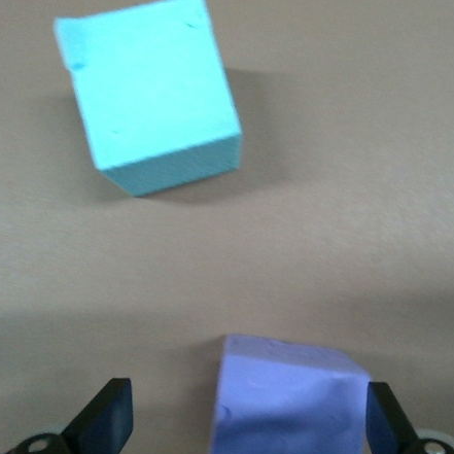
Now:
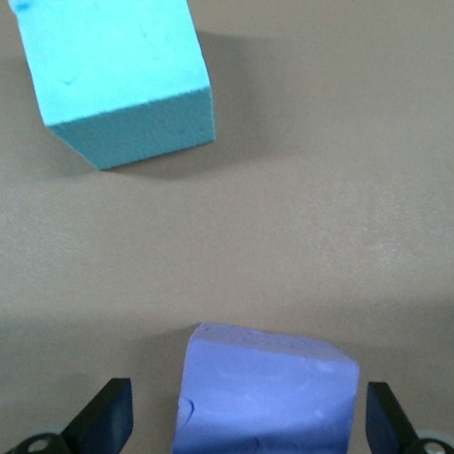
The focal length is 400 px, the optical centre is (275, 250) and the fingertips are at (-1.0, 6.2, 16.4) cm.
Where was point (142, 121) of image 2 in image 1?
[179, 161]
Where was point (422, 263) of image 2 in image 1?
[425, 277]
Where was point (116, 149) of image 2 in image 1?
[152, 181]
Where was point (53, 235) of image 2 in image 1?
[92, 255]
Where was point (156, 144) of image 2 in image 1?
[187, 175]
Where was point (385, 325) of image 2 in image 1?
[391, 335]
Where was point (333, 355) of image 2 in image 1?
[346, 366]
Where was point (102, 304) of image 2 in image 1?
[138, 317]
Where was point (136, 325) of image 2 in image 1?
[169, 337]
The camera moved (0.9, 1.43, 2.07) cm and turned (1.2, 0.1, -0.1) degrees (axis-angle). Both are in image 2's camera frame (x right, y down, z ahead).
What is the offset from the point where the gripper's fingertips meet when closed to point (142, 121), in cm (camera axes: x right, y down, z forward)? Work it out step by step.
Match in image 1: (179, 161)
Lens distortion: small
Corrected for the turn = (179, 161) rotated by (-1.2, -0.1, 0.1) degrees = (179, 170)
Disparity in y = 170 - 121 = 49 px
Pixels from centre = 170 - 250 = -80 px
Depth = (focal length * move down - pixels from centre * move ahead) / disparity = (400 * 1.43 - (-80) * 2.07) / 49 = (572 - (-165.6)) / 49 = 737.6 / 49 = 15.1 cm
Right of the camera = (x - centre x) * depth / focal length = (142 - 275) * 15.1 / 400 = -5.0 cm
Down from the camera = (y - centre y) * depth / focal length = (121 - 250) * 15.1 / 400 = -4.9 cm
From the fingertips = (right, down, depth) - fingertips = (-5.0, -4.9, 15.1) - (-1.0, 6.2, 16.4) = (-4.0, -11.1, -1.3) cm
Would the fingertips close on that exact spot? no
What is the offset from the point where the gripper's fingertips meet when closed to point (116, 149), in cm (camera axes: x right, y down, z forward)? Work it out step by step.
Match in image 1: (152, 181)
Lens distortion: small
Corrected for the turn = (152, 181) rotated by (-1.2, -0.1, 0.1) degrees = (152, 189)
Disparity in y = 189 - 149 = 40 px
Pixels from centre = 189 - 250 = -61 px
Depth = (focal length * move down - pixels from centre * move ahead) / disparity = (400 * 1.43 - (-61) * 2.07) / 40 = (572 - (-126.27)) / 40 = 698.27 / 40 = 17.5 cm
Right of the camera = (x - centre x) * depth / focal length = (116 - 275) * 17.5 / 400 = -7.0 cm
Down from the camera = (y - centre y) * depth / focal length = (149 - 250) * 17.5 / 400 = -4.4 cm
From the fingertips = (right, down, depth) - fingertips = (-7.0, -4.4, 17.5) - (-1.0, 6.2, 16.4) = (-6.0, -10.6, 1.1) cm
Would the fingertips close on that exact spot? no
